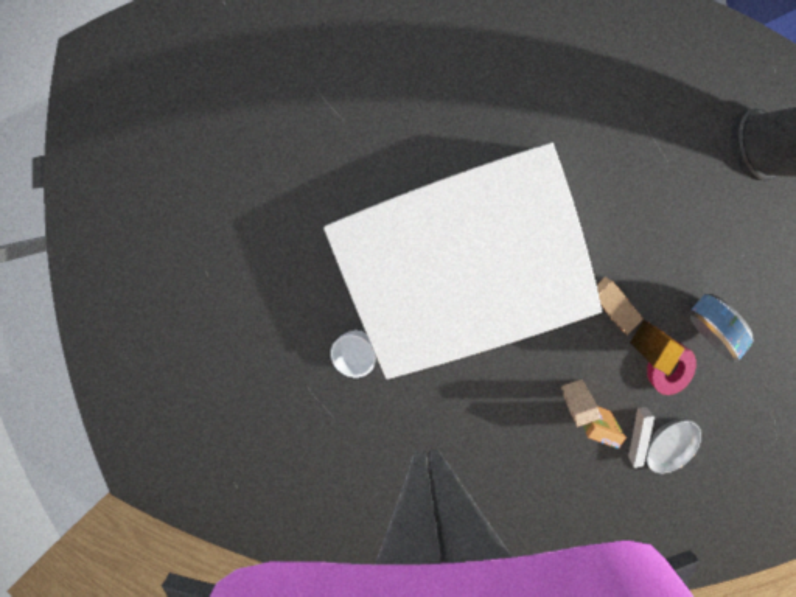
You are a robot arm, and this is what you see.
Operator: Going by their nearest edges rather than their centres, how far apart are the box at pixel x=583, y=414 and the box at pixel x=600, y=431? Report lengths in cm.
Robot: 1.2 centimetres.
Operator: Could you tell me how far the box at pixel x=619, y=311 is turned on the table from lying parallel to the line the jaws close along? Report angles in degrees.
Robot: 41°.
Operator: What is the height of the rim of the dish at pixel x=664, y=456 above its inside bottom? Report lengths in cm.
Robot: 1.5 centimetres.
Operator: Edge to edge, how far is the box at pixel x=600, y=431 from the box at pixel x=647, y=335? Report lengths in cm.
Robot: 8.9 centimetres.
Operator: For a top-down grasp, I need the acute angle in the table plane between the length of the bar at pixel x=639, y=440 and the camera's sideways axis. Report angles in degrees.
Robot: 83°.
